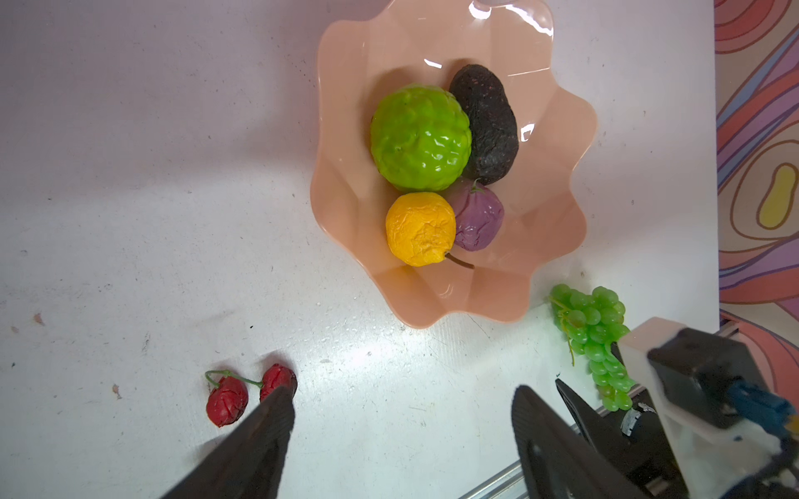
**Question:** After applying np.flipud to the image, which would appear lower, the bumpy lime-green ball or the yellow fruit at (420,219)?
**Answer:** the bumpy lime-green ball

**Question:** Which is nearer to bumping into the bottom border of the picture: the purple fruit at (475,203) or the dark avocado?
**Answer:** the purple fruit

